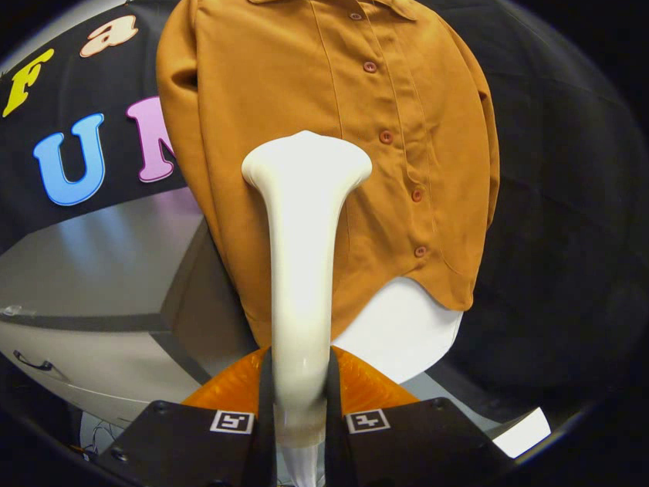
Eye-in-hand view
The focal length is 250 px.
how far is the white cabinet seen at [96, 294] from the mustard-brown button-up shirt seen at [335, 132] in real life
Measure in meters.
about 0.27 m
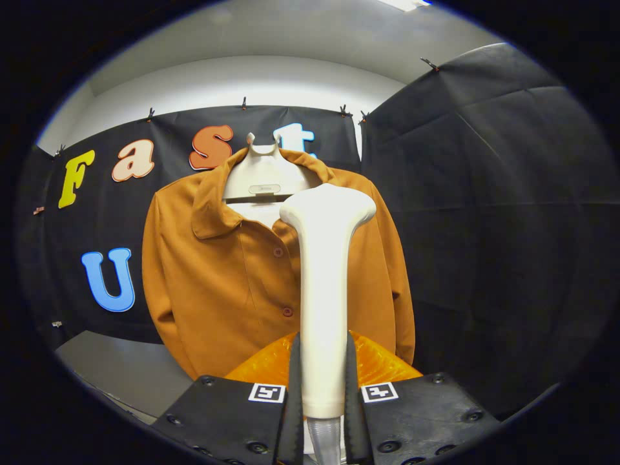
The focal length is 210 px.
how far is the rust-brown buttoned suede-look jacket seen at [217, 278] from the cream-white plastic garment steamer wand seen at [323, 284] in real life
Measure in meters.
about 0.21 m
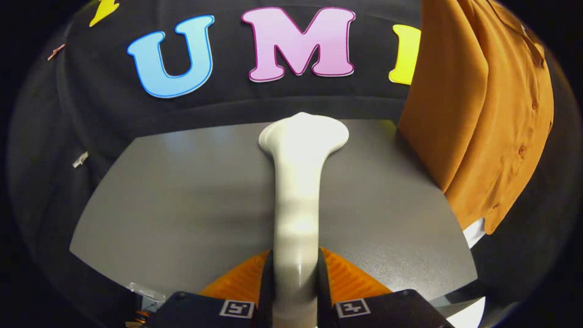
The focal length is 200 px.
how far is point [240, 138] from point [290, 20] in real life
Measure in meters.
about 0.49 m
